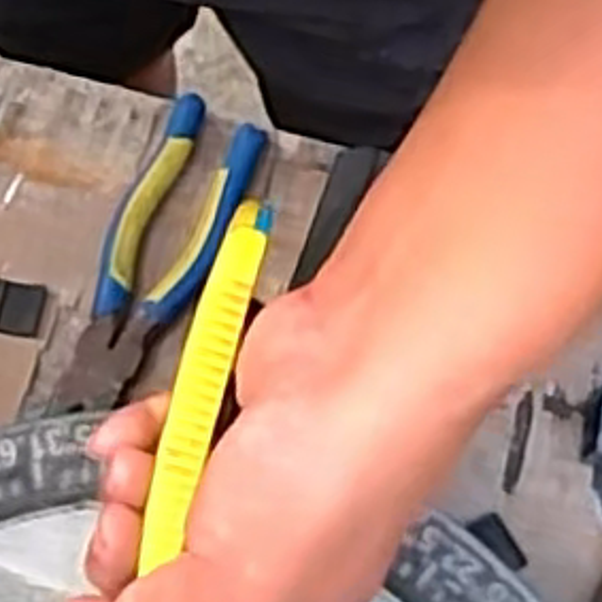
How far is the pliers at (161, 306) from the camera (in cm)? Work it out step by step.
Opposite edges: (266, 132), (69, 411)
Actual span across the view ≈ 15.7 cm
Span in the image = √((266 - 69)² + (411 - 132)²) = 342 px
Focal length ≈ 1250 px
Depth = focal length · actual span / span in the image = 1250 · 15.7 / 342 = 57.4 cm
